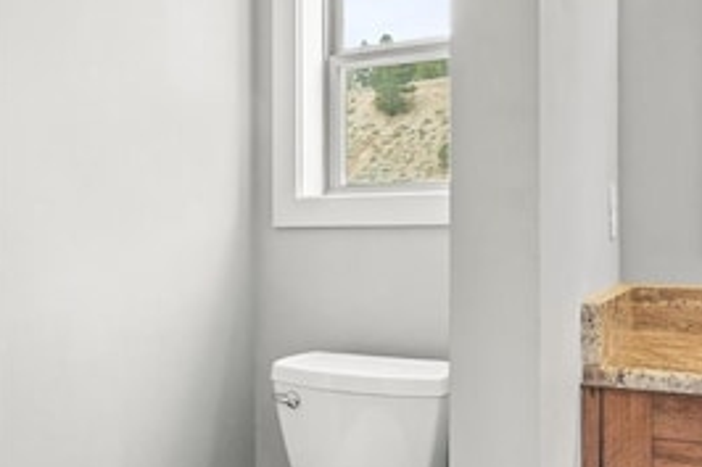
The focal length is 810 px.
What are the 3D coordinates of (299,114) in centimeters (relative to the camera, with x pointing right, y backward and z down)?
(-15, -229, -34)

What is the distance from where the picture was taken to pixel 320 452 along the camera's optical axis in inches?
74.3

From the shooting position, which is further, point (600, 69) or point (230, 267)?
point (230, 267)

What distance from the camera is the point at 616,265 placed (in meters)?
1.73

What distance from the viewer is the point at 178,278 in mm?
2023

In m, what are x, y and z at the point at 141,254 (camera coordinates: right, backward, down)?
(-0.50, -1.90, 0.05)

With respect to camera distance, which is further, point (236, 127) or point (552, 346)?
point (236, 127)

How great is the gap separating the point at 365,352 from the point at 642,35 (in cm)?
103

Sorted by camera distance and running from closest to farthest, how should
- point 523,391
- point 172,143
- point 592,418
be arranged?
1. point 523,391
2. point 592,418
3. point 172,143

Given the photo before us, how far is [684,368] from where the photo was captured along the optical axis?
127 cm

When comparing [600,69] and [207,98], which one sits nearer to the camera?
[600,69]

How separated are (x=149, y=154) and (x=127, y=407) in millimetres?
599

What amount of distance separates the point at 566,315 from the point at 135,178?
110cm

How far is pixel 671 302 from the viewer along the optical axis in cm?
171

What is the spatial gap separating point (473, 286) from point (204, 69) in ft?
4.27

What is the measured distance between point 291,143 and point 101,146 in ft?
2.08

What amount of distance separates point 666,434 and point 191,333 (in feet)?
4.02

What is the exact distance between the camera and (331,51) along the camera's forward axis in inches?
93.3

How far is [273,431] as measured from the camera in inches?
90.4

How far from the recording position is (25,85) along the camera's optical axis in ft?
5.12

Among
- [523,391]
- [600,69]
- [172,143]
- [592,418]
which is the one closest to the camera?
[523,391]

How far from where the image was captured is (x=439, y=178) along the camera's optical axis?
221 cm

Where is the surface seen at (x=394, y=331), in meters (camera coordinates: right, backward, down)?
(0.11, -2.12, 0.26)
